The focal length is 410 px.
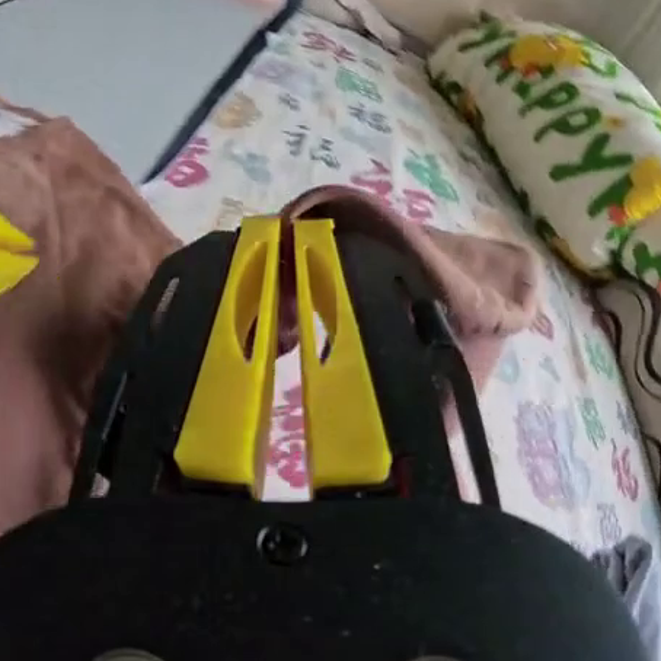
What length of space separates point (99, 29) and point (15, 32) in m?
0.157

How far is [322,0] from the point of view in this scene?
1060 mm

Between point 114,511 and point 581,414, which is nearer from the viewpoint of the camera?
point 114,511

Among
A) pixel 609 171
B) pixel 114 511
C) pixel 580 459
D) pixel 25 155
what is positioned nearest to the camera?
pixel 114 511

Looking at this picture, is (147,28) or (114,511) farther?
(147,28)

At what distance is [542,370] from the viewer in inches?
24.83

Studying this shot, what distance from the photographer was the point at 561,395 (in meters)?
0.627

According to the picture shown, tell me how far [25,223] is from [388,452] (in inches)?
14.90

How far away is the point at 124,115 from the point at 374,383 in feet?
1.765

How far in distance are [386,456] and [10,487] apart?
280 mm

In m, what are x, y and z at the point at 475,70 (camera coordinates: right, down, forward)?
(0.474, -0.775, 1.061)

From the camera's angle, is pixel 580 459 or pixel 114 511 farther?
pixel 580 459

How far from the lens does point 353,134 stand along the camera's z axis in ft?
2.376

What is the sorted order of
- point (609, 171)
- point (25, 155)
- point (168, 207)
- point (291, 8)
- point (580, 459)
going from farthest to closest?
point (291, 8) → point (609, 171) → point (580, 459) → point (168, 207) → point (25, 155)

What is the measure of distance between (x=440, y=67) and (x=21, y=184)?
52.17 inches

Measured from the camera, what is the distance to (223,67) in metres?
0.631

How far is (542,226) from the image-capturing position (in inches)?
36.89

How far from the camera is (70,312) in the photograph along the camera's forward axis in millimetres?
293

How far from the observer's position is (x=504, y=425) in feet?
1.689

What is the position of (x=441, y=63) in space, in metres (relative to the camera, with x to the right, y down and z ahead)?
(0.399, -0.871, 1.159)

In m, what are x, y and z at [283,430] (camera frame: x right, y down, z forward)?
(-0.039, 0.086, 0.353)

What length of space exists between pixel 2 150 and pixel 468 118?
1.264 m

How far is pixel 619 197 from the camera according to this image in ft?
2.386
